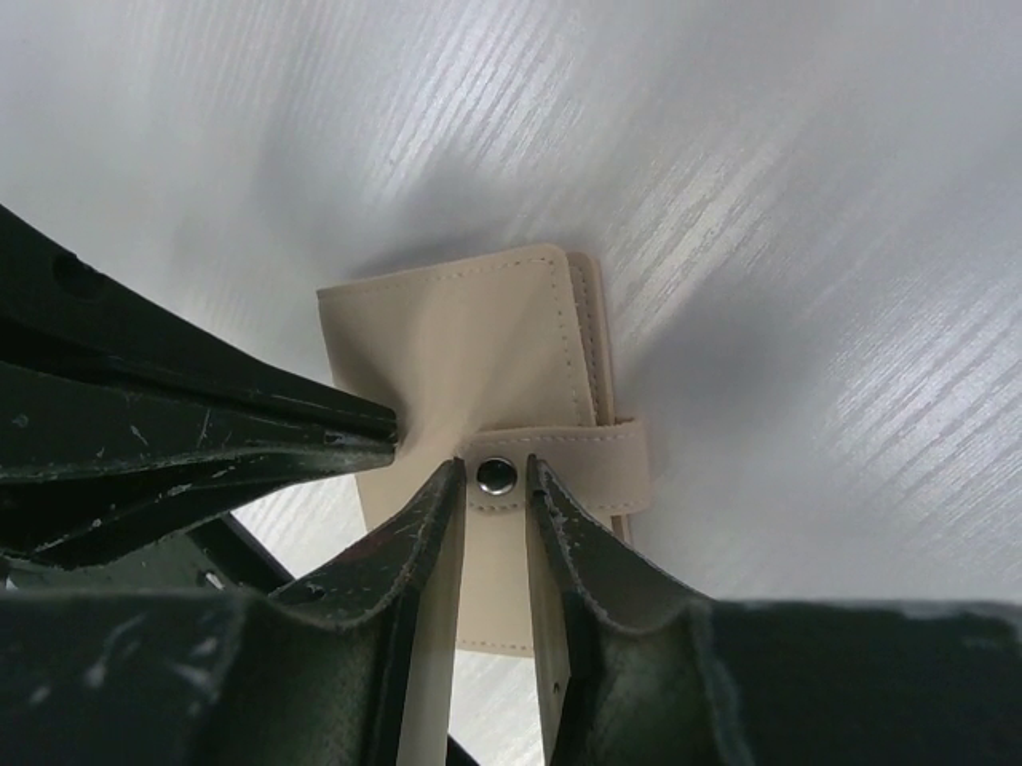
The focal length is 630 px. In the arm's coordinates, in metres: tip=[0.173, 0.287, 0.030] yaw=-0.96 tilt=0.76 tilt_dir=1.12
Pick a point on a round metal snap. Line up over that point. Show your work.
Round metal snap: at (499, 474)
Where the gripper would land: (504, 466)
Offset right in the picture ≈ -0.002 m
Offset up in the picture ≈ -0.002 m
Picture right, in the arm's axes = (cos(yaw), sin(yaw)) = (cos(-0.96), sin(-0.96)) = (0.574, -0.819)
Picture up, in the arm's axes = (-sin(yaw), cos(yaw)) = (0.819, 0.574)
Move = offset right × picture right + offset up × picture up = -0.002 × (0.574, -0.819) + (-0.002) × (0.819, 0.574) = (-0.003, 0.000) m
Goal = tip + move = (0.173, 0.287) + (-0.003, 0.000) = (0.170, 0.287) m
Distance to move = √((-0.003)² + 0.000²) = 0.003 m
Already lined up (within 0.02 m)? 0.003 < 0.02, so yes
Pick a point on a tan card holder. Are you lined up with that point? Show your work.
Tan card holder: at (487, 355)
Where the gripper would land: (504, 466)
Offset right in the picture ≈ -0.005 m
Offset up in the picture ≈ 0.027 m
Picture right, in the arm's axes = (cos(yaw), sin(yaw)) = (cos(-0.96), sin(-0.96)) = (0.574, -0.819)
Picture up, in the arm's axes = (-sin(yaw), cos(yaw)) = (0.819, 0.574)
Move = offset right × picture right + offset up × picture up = -0.005 × (0.574, -0.819) + 0.027 × (0.819, 0.574) = (0.019, 0.020) m
Goal = tip + move = (0.173, 0.287) + (0.019, 0.020) = (0.192, 0.307) m
Distance to move = √(0.019² + 0.020²) = 0.028 m
Lined up (within 0.02 m)? 0.028 ≥ 0.02, so no
